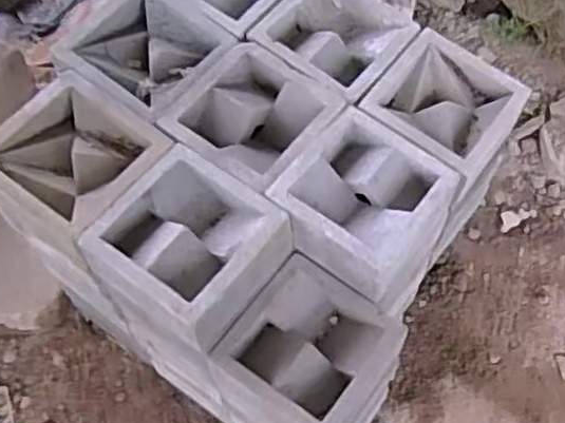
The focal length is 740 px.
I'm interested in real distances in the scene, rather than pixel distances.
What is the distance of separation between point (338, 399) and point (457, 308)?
0.623 metres

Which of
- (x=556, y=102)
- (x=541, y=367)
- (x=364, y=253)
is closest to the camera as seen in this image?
(x=364, y=253)

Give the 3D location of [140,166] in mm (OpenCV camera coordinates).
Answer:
(-190, -62, 1032)

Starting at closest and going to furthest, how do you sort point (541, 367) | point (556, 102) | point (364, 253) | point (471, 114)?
point (364, 253) < point (471, 114) < point (541, 367) < point (556, 102)

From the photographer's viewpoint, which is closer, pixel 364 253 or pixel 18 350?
pixel 364 253

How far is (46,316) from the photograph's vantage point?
1.479 m

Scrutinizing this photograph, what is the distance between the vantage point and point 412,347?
148.9 cm

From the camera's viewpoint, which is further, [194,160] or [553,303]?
[553,303]

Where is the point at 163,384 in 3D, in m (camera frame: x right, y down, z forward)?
(-0.229, 0.336, 1.481)

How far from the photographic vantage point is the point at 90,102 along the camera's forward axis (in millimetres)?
1080

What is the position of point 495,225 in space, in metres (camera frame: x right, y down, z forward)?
(0.475, 0.031, 1.610)

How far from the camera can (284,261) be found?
1.043 m

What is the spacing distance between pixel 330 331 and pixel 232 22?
19.25 inches

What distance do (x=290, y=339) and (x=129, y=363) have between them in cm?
57.1

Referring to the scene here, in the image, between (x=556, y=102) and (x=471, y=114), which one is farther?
(x=556, y=102)

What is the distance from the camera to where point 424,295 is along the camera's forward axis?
1.552m

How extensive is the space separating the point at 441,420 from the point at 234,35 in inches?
32.45

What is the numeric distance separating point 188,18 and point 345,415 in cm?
62.6

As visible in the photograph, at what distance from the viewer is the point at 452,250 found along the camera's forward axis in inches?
62.99

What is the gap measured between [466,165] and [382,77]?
19.3 centimetres

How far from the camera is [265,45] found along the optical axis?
3.593 ft

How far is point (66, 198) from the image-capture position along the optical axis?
1.015 m

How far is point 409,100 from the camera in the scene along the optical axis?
3.679ft
